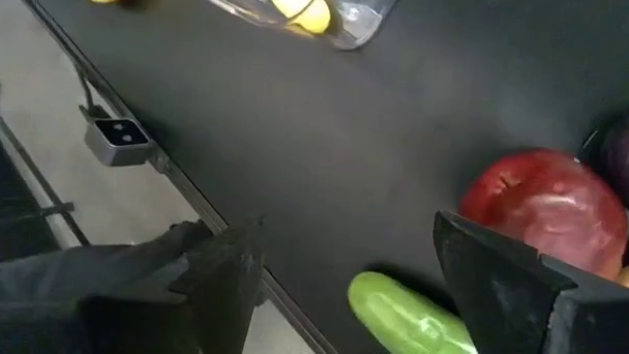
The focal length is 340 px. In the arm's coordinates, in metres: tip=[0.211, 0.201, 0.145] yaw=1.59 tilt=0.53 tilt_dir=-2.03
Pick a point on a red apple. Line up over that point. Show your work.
Red apple: at (546, 209)
Where the gripper would land: (438, 171)
Gap right in the picture ≈ 0.063 m
Gap up in the picture ≈ -0.009 m
Picture right, in the arm's axes = (cos(yaw), sin(yaw)) = (cos(1.59), sin(1.59)) = (-0.019, 1.000)
Picture up, in the arm's axes = (-sin(yaw), cos(yaw)) = (-1.000, -0.019)
Move = gap right × picture right + gap up × picture up = 0.063 × (-0.019, 1.000) + (-0.009) × (-1.000, -0.019) = (0.008, 0.063) m
Target = tip + move = (0.211, 0.201) + (0.008, 0.063) = (0.219, 0.264) m
Length of the move = √(0.008² + 0.063²) = 0.064 m
Lined up before moving (within 0.02 m)? 0.064 ≥ 0.02, so no
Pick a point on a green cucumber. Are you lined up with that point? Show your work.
Green cucumber: at (407, 313)
Where the gripper would land: (438, 171)
Gap right in the picture ≈ -0.011 m
Gap up in the picture ≈ -0.099 m
Picture right, in the arm's axes = (cos(yaw), sin(yaw)) = (cos(1.59), sin(1.59)) = (-0.019, 1.000)
Picture up, in the arm's axes = (-sin(yaw), cos(yaw)) = (-1.000, -0.019)
Move = gap right × picture right + gap up × picture up = -0.011 × (-0.019, 1.000) + (-0.099) × (-1.000, -0.019) = (0.099, -0.009) m
Target = tip + move = (0.211, 0.201) + (0.099, -0.009) = (0.310, 0.192) m
Length of the move = √(0.099² + (-0.009)²) = 0.099 m
Lined up (within 0.02 m)? 0.099 ≥ 0.02, so no
